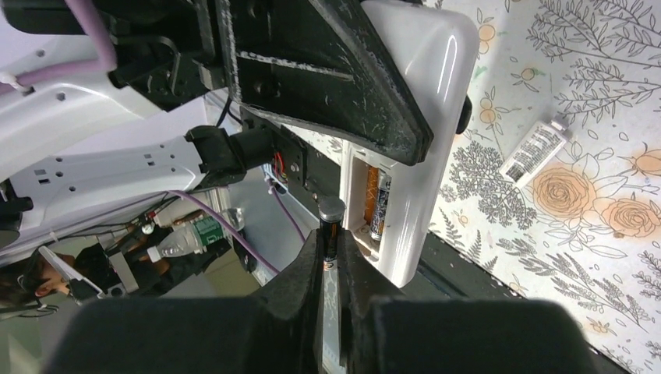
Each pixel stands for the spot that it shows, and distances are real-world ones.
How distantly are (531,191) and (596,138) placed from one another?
0.059 meters

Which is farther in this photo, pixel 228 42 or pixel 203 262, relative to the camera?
pixel 203 262

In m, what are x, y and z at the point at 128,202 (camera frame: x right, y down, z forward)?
(-0.478, 0.028, 0.779)

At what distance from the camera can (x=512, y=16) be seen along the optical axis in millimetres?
225

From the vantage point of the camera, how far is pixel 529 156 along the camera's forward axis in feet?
0.806

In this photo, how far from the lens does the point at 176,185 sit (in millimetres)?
448

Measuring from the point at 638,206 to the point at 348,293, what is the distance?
23.3 centimetres

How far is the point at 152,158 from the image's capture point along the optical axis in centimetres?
42.2

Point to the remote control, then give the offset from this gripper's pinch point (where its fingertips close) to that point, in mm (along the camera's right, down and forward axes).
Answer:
(440, 117), offset (37, -43, -35)

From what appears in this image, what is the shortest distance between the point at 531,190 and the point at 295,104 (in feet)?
0.689

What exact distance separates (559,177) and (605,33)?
0.094m

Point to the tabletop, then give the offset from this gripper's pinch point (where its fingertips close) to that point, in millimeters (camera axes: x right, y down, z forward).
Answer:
[592,234], offset (184, 12, 87)

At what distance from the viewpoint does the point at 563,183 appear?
23.9 centimetres

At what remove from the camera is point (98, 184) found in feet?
1.210

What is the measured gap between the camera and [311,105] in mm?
135

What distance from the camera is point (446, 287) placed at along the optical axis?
1.223ft

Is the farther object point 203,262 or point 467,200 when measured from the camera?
point 203,262

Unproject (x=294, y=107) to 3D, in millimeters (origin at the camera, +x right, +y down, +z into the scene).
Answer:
(-16, -34, 139)

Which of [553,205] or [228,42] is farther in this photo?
[553,205]
